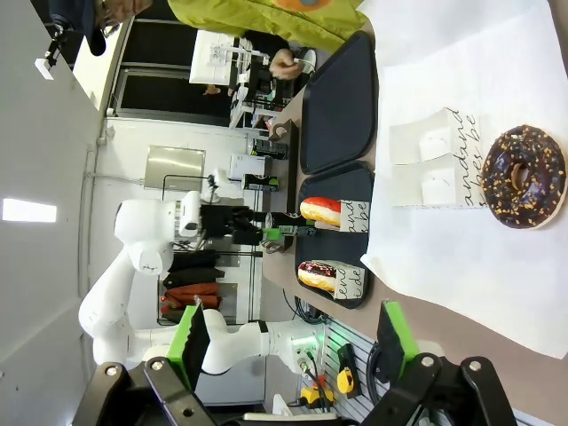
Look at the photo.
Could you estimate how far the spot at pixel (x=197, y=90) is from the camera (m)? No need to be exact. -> ~3.10 metres
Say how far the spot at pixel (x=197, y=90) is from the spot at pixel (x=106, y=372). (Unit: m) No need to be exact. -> ~3.42 metres
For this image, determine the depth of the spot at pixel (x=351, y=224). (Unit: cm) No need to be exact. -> ~49 centimetres
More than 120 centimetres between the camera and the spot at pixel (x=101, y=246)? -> yes
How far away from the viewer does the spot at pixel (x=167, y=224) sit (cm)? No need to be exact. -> ~58 centimetres
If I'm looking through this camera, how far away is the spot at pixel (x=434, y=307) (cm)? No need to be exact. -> ~35 centimetres
